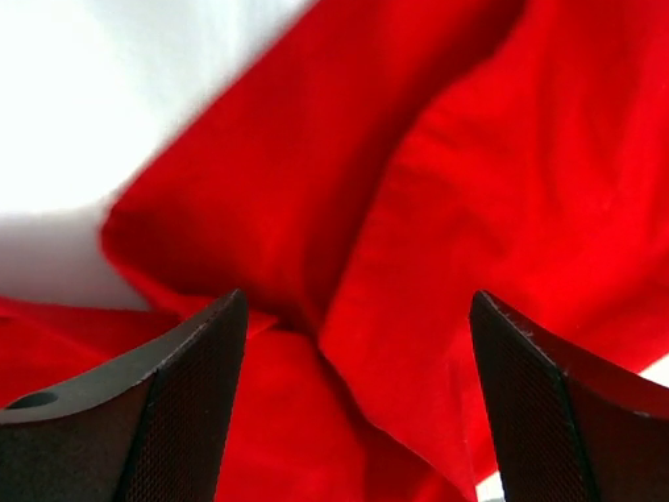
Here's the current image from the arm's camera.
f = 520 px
Could you estimate how far pixel (278, 326) is from the camera, in inches?
=> It's roughly 9.0 inches from the lens.
Between pixel (167, 99) and pixel (655, 214), which is further from where the shot was taken?
=> It would be pixel (655, 214).
Estimate the distance between the camera and pixel (337, 196). In inches, please.
=> About 8.1 inches from the camera.
What is the true 3D distance from pixel (337, 196) to pixel (655, 214), in inches?
=> roughly 6.1 inches
Distance of pixel (480, 37) from the lens, in inches?
=> Its depth is about 7.1 inches.
How far into the scene is pixel (562, 465), counting from the camera, in inches?
=> The depth is 3.2 inches.
How far from the camera would you say pixel (103, 132) is, in inches?
=> About 7.3 inches.
How long would a straight line from pixel (278, 326) to pixel (562, 465) be, in inches?
=> roughly 6.3 inches
